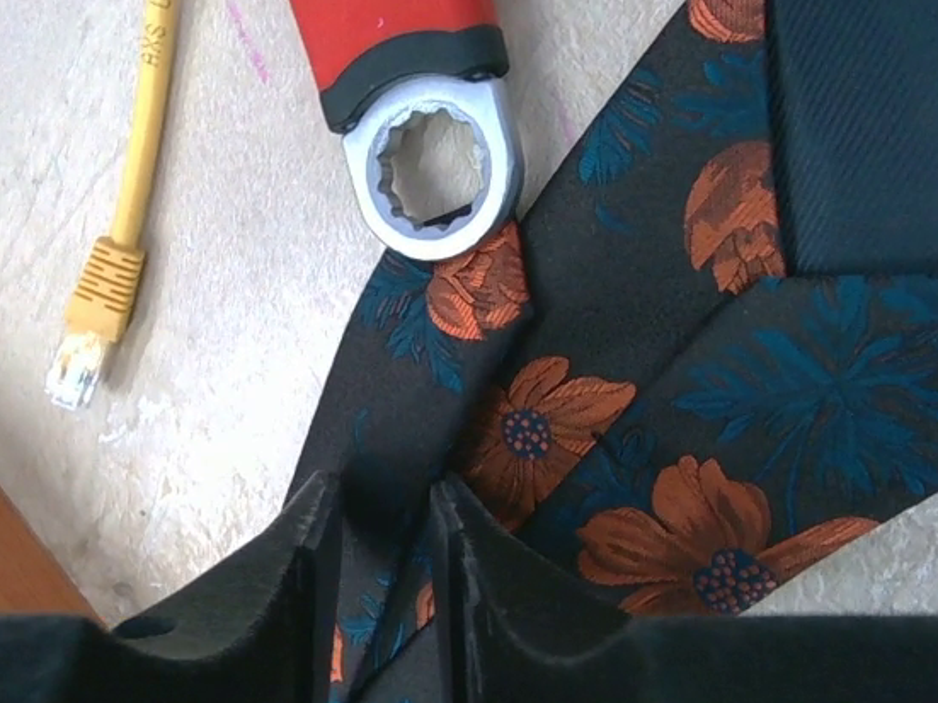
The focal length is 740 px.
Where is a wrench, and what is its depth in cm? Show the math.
Location: (406, 45)
Opposite edges: (338, 133), (502, 83)
Size in the image = √((502 - 338)² + (133 - 83)²) = 171 px
Physical size ≈ 3.0 cm
Distance from the camera = focal length × physical size / size in the image = 740 × 3.0 / 171 = 13.0 cm
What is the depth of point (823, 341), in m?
0.11
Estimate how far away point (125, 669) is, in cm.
4.2
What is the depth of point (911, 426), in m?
0.11
